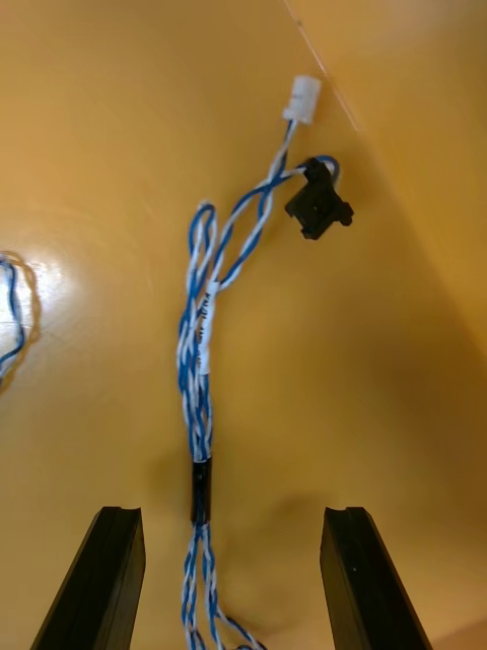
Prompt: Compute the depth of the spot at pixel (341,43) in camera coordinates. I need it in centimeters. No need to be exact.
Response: 8

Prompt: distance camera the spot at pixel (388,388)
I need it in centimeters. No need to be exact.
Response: 10

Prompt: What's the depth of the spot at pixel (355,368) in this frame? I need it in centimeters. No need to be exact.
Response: 10

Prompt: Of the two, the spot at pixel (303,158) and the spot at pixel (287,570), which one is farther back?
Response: spot at pixel (287,570)

